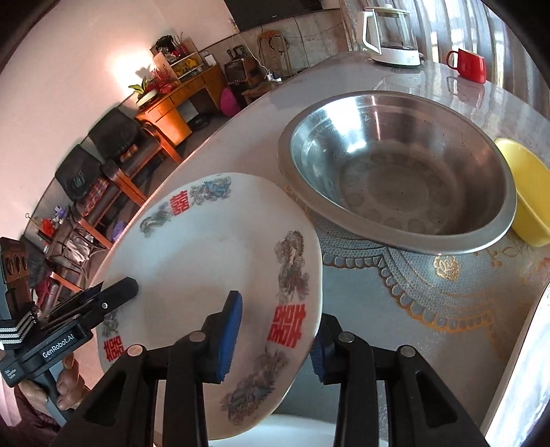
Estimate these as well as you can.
Q: Now determine: the spot at (323, 167) or the spot at (132, 196), which is farther from the camera?
A: the spot at (132, 196)
Q: Depth reading at the spot at (198, 72), in m?
A: 1.92 m
Q: Depth reading at the spot at (364, 183), in m?
A: 0.16 m
Q: From the camera's viewpoint, is the spot at (180, 134) closer in than the spot at (306, 61)?
A: no
Q: how far away is the spot at (362, 141) from the camera in this shot
Answer in m.
A: 0.17 m
Q: How far is the spot at (180, 134) to the spot at (306, 61), in m?
A: 1.65 m
